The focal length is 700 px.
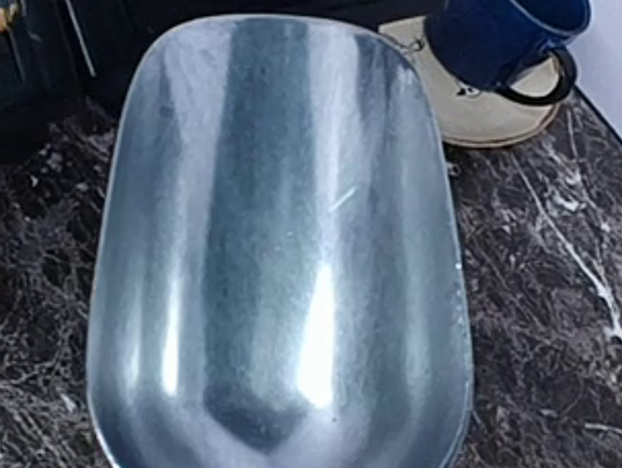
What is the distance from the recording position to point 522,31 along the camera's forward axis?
41.0 centimetres

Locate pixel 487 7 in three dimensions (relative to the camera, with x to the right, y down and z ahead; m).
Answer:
(0.111, -0.140, 0.413)

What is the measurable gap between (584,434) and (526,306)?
9.3 cm

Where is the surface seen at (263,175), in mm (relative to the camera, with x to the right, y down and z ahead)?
(-8, -10, 124)

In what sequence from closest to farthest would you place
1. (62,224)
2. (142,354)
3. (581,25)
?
(142,354) < (62,224) < (581,25)

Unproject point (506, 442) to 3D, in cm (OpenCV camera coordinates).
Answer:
(11.7, 12.4, 39.6)

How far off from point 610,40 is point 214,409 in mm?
528

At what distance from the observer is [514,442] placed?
1.310 ft

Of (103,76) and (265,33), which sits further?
(103,76)

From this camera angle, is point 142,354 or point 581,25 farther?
point 581,25

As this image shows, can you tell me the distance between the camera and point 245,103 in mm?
128

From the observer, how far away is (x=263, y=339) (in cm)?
11.0

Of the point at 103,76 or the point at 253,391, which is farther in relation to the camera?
the point at 103,76

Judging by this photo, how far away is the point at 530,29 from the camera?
405mm

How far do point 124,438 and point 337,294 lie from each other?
0.138 feet

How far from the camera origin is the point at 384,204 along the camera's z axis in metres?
0.120

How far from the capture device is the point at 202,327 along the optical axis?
0.353 ft

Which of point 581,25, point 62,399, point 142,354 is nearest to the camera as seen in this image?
point 142,354

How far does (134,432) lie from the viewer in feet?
0.306

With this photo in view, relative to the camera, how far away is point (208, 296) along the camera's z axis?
0.110m

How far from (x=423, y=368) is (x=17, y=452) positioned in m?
0.250

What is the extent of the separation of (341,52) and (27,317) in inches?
9.48

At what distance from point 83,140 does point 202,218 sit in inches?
10.58
